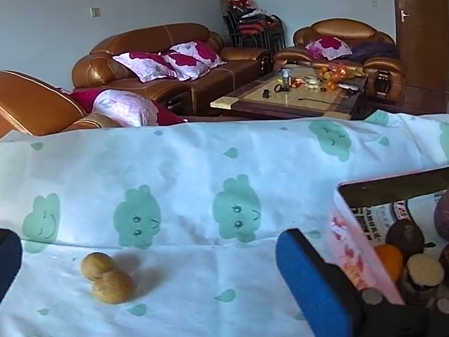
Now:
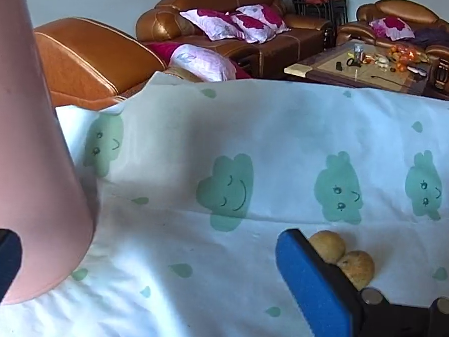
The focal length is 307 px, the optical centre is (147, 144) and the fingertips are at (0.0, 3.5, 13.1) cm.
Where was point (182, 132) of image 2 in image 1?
[15, 178]
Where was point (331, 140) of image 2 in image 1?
[134, 176]
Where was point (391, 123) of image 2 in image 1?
[199, 153]
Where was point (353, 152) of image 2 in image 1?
[155, 184]
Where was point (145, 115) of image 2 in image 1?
out of view
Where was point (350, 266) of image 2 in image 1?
[100, 281]
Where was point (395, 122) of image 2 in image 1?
[204, 152]
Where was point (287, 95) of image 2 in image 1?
[103, 141]
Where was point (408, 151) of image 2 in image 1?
[216, 178]
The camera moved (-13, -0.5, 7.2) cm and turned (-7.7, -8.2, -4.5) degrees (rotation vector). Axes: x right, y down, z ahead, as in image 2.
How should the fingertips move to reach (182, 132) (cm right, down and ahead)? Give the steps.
Same point in image 1: (15, 178)
Lens distortion: too large to triangulate
Depth by eye ~ 25.8 cm
Right of the camera = (x - centre x) * depth / focal length = (182 - 147) * 25.8 / 307 = 2.9 cm
Down from the camera = (y - centre y) * depth / focal length = (132 - 144) * 25.8 / 307 = -1.0 cm
Offset = (right, down, depth) - fingertips = (2.9, -1.0, 25.8) - (0.0, 3.5, 13.1) = (2.9, -4.5, 12.7) cm
Between the fingers? no
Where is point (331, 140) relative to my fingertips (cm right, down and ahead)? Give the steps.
Same point in image 1: (134, 176)
Lens distortion: too large to triangulate
Depth by eye ~ 23.2 cm
Right of the camera ~ 16.0 cm
Down from the camera ~ -0.3 cm
Offset = (right, down, depth) - fingertips = (16.0, -0.3, 23.2) - (0.0, 3.5, 13.1) = (16.0, -3.8, 10.1) cm
Between the fingers? no
